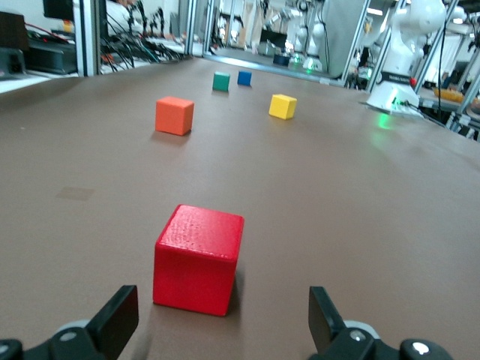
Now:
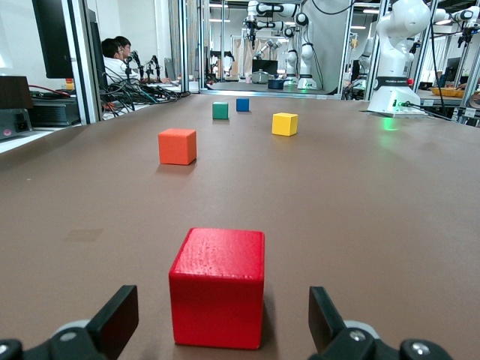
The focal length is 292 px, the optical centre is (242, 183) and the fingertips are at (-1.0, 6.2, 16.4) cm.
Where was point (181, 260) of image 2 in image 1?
[167, 233]
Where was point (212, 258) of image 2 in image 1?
[195, 235]
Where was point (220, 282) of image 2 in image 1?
[199, 257]
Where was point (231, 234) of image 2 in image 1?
[214, 215]
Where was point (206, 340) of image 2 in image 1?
[180, 303]
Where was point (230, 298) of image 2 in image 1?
[206, 272]
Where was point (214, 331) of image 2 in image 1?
[188, 297]
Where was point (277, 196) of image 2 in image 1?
[263, 179]
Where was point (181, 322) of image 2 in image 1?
[160, 286]
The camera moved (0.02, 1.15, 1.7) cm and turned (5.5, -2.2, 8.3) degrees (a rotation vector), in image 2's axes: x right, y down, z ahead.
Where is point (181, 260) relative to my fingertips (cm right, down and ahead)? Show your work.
In image 1: (167, 233)
Lens distortion: small
Without the rotation = (167, 233) rotated by (-5.5, 2.2, -8.3) degrees = (187, 272)
Disparity in y = 272 - 260 = 12 px
Pixels from centre = 272 - 183 = 89 px
Depth = (focal length * move down - pixels from centre * move ahead) / disparity = (292 * 1.15 - 89 * 1.7) / 12 = (335.8 - 151.3) / 12 = 184.5 / 12 = 15.4 cm
Right of the camera = (x - centre x) * depth / focal length = (181 - 242) * 15.4 / 292 = -3.2 cm
Down from the camera = (y - centre y) * depth / focal length = (260 - 183) * 15.4 / 292 = 4.1 cm
Offset = (right, down, depth) - fingertips = (-3.2, 4.1, 15.4) - (-1.0, 6.2, 16.4) = (-2.2, -2.1, -1.0) cm
Between the fingers? no
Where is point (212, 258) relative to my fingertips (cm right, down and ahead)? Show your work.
In image 1: (195, 235)
Lens distortion: small
Without the rotation = (195, 235) rotated by (-5.5, 2.2, -8.3) degrees = (216, 270)
Disparity in y = 270 - 258 = 12 px
Pixels from centre = 270 - 183 = 87 px
Depth = (focal length * move down - pixels from centre * move ahead) / disparity = (292 * 1.15 - 87 * 1.7) / 12 = (335.8 - 147.9) / 12 = 187.9 / 12 = 15.7 cm
Right of the camera = (x - centre x) * depth / focal length = (212 - 242) * 15.7 / 292 = -1.6 cm
Down from the camera = (y - centre y) * depth / focal length = (258 - 183) * 15.7 / 292 = 4.0 cm
Offset = (right, down, depth) - fingertips = (-1.6, 4.0, 15.7) - (-1.0, 6.2, 16.4) = (-0.6, -2.2, -0.7) cm
Between the fingers? no
